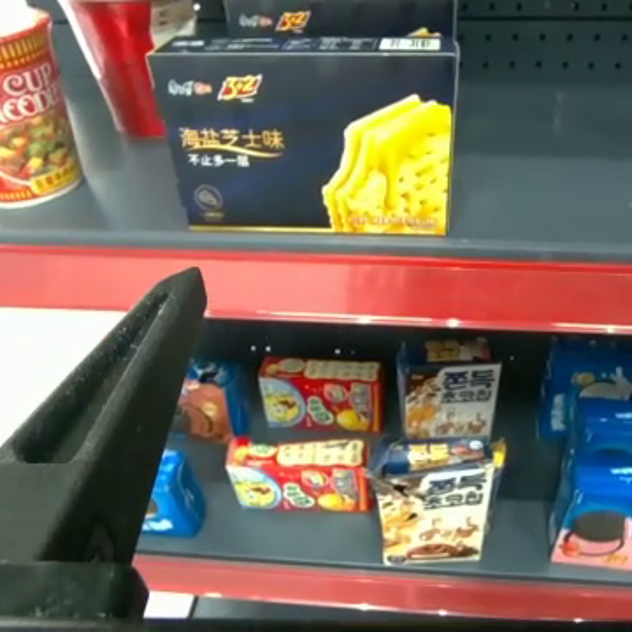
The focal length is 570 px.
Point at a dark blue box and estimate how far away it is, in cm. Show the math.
Position in the image: (318, 136)
Edge pixels: (168, 132), (452, 137)
Apparent size = √((452 - 168)² + (137 - 132)²) = 284 px
Real size ≈ 16.0 cm
Depth = focal length · real size / apparent size = 570 · 16.0 / 284 = 32.1 cm
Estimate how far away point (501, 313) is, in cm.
34.4
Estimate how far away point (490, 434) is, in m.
0.733
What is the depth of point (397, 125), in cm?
30.8
